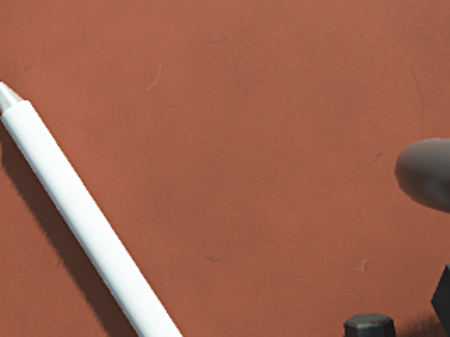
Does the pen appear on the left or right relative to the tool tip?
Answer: Left
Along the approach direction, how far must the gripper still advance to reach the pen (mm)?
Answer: About 26 mm
